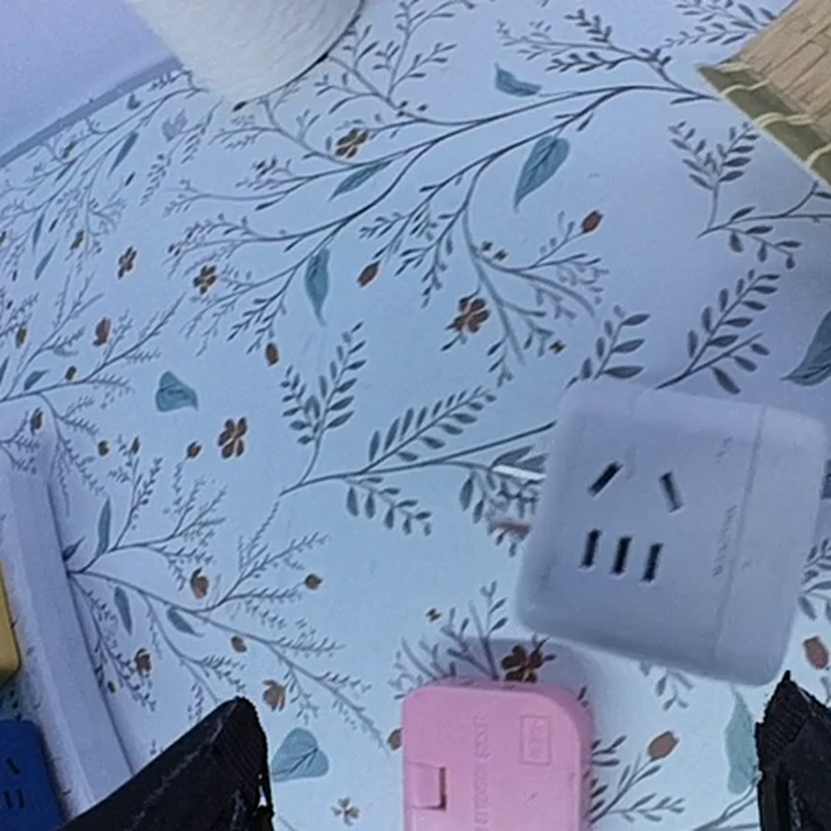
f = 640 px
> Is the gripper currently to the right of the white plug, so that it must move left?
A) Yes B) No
B) No
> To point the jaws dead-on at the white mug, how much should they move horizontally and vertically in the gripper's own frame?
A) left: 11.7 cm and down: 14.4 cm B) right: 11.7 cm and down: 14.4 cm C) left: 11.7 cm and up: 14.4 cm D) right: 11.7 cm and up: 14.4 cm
C) left: 11.7 cm and up: 14.4 cm
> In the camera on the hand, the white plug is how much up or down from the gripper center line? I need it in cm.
up: 1.4 cm
